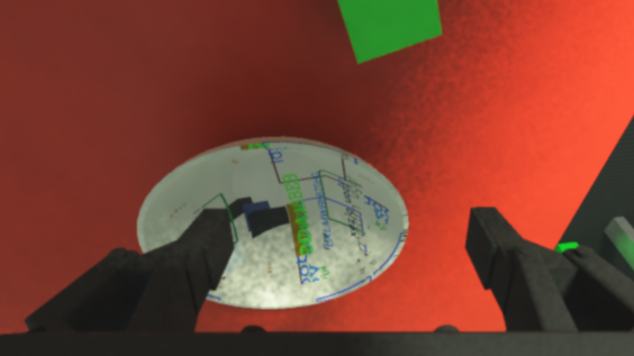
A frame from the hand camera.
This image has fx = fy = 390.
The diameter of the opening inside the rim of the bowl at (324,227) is 14 centimeters.
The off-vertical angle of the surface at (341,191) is 48°.
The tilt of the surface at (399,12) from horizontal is 0°.
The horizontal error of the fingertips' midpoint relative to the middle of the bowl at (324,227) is 8 centimeters.
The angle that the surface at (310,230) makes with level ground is 43°.
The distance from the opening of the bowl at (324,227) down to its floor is 5 centimeters.
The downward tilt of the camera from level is 46°.
